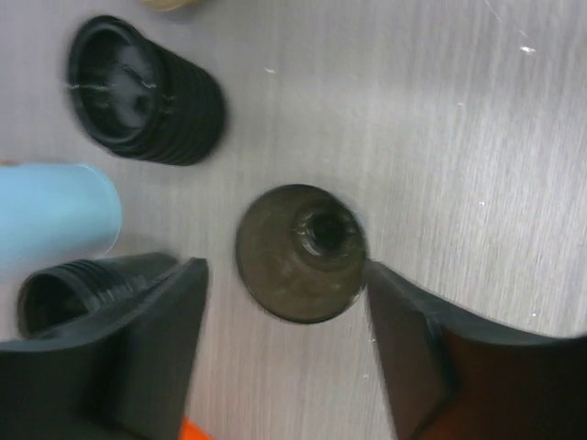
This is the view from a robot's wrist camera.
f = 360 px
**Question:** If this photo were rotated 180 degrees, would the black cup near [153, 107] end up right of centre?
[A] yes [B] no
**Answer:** A

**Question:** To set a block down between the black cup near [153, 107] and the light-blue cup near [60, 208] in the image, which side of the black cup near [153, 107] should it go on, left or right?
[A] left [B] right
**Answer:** A

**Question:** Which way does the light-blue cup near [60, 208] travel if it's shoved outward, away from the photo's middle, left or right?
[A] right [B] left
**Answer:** B

